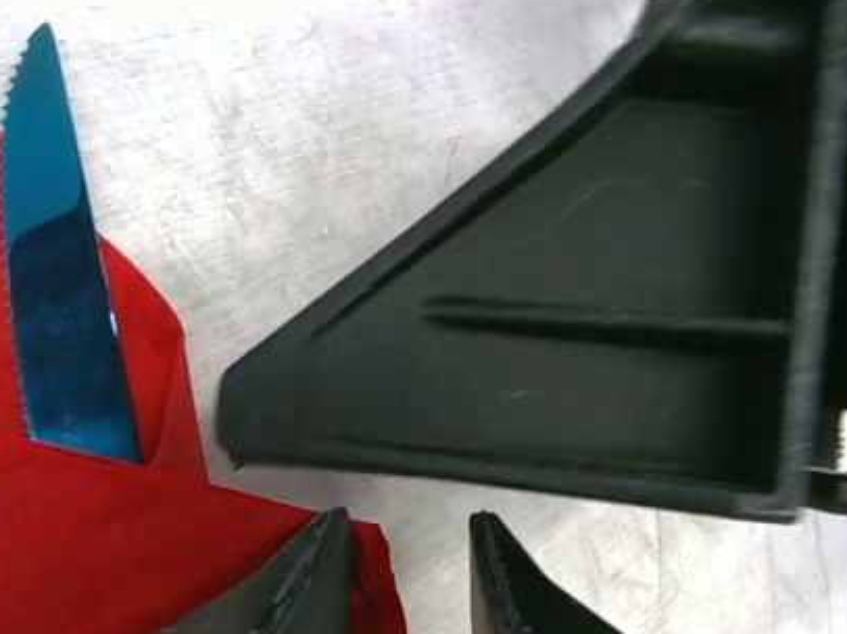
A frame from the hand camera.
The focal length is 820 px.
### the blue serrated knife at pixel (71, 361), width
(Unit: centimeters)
1.7 cm

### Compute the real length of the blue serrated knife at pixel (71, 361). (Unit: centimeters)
7.9 cm

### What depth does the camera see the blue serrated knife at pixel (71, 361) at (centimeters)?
15.8 cm

